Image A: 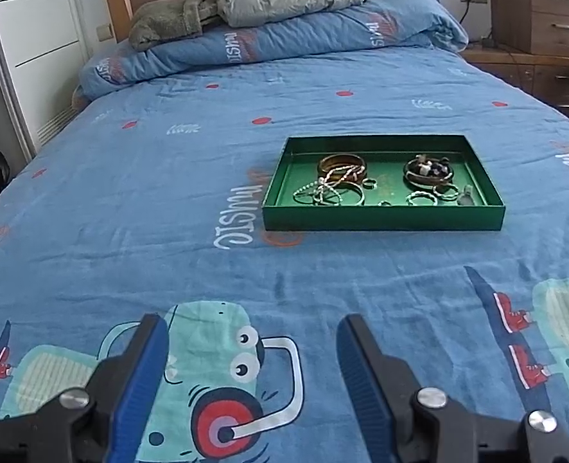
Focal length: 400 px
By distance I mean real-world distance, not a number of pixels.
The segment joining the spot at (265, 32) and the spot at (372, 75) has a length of 51.2 cm.
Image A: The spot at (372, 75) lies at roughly 106.2 cm from the camera.
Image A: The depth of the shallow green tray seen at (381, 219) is 45.4 cm.
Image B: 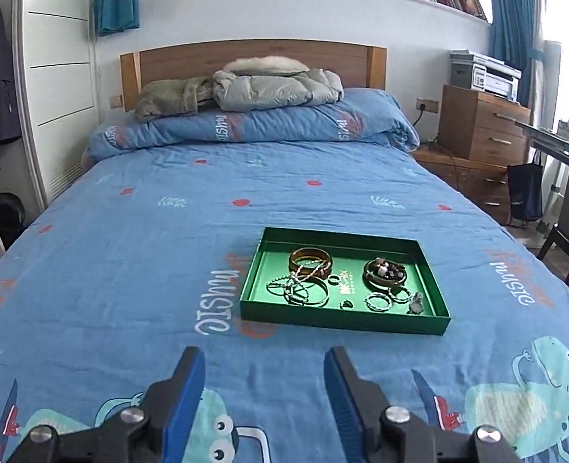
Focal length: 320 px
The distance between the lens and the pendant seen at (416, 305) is 44.9 cm.
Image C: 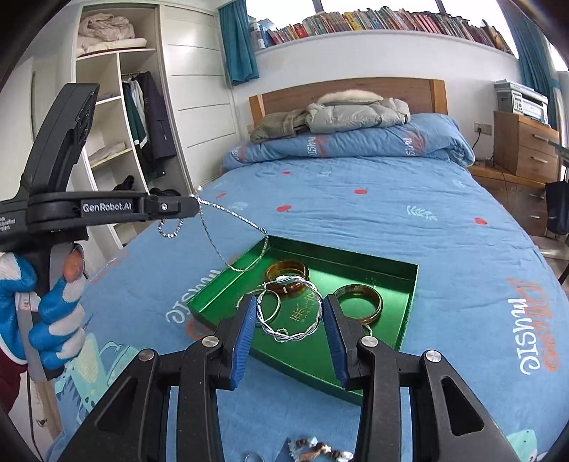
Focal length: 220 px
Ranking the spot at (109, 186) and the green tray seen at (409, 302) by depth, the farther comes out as the spot at (109, 186).
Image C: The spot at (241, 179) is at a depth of 104.8 cm.
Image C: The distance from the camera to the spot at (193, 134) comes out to 137.8 cm.
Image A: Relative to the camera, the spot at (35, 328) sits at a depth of 39.9 cm.
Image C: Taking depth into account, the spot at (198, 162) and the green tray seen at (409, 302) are 163.8 cm apart.
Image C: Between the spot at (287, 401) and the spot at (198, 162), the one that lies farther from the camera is the spot at (198, 162).
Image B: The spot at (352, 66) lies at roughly 169.9 cm from the camera.
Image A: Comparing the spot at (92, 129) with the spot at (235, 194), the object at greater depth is the spot at (92, 129).
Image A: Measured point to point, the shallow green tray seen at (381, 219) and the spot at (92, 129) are 89.5 cm apart.
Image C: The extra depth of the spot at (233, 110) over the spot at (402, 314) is 145.2 cm.
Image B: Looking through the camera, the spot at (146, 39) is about 155.6 cm away.
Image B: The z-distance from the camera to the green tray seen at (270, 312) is 42.0 cm.
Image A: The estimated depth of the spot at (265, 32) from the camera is 133.3 cm.
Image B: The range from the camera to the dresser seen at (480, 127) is 156.9 cm.
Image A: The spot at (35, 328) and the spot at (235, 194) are 33.4 cm apart.
